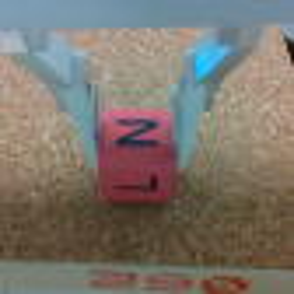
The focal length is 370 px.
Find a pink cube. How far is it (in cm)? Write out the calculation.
Position in the image: (138, 155)
Endpoints: (136, 110), (136, 201)
Span in the image = 201 − 110 = 91 px
True span ≈ 4.5 cm
Distance = focal length × true span / span in the image = 370 × 4.5 / 91 = 18.3 cm
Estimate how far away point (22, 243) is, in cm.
17.1
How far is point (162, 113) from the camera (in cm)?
18.1
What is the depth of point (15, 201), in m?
0.18
